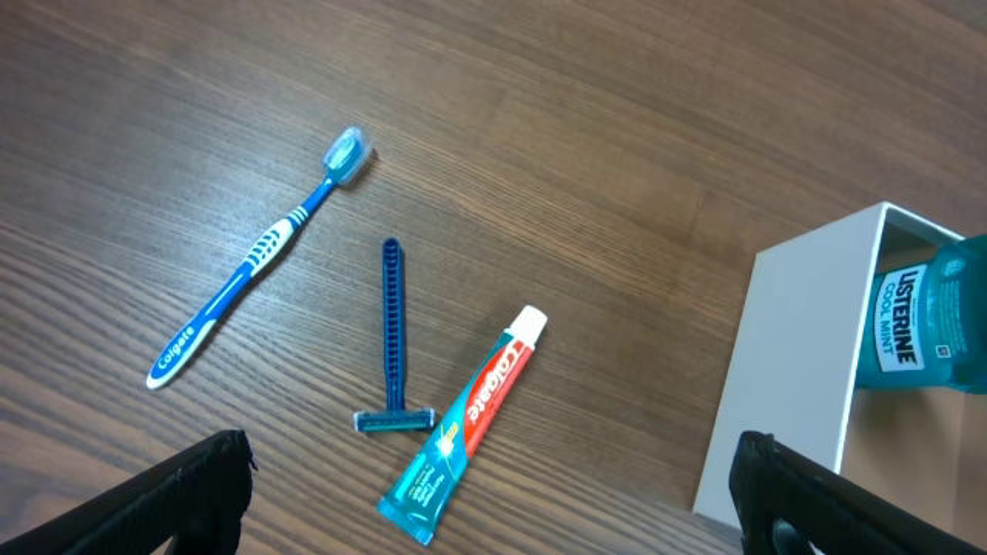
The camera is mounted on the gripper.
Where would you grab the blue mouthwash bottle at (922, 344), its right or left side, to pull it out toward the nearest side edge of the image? Right
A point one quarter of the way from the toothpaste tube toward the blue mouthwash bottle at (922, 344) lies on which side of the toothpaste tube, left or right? Right
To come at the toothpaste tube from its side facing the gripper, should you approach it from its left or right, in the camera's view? Right
